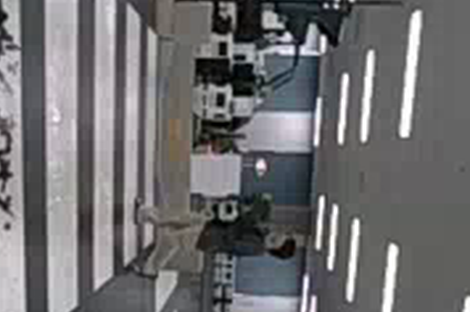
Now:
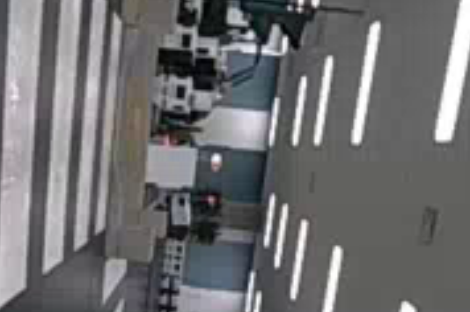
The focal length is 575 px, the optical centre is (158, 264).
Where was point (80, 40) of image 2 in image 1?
[116, 58]
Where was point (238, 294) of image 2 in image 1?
[293, 299]
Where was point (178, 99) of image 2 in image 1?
[218, 107]
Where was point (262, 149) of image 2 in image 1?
[308, 150]
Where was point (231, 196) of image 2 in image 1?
[278, 201]
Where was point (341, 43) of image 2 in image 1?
[382, 36]
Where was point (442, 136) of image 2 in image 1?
out of view
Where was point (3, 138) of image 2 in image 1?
[47, 160]
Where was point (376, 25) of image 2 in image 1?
[417, 13]
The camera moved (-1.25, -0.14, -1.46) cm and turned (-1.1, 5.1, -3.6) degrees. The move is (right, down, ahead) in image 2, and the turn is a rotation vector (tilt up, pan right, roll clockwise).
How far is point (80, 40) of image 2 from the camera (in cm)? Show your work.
In image 1: (116, 58)
Lens distortion: small
With the camera's turn undone = (116, 58) rotated by (1.1, -5.1, 3.6) degrees = (77, 40)
Shift in x = 77 - 80 = -3 px, too small to triangulate
Depth ~ 446.0 cm
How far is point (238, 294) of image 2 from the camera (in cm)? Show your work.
In image 1: (293, 299)
Lens distortion: small
With the camera's turn undone = (293, 299) rotated by (1.1, -5.1, 3.6) degrees = (238, 294)
Shift in x = 238 - 238 = 0 px, too small to triangulate
Depth ~ 1425.6 cm
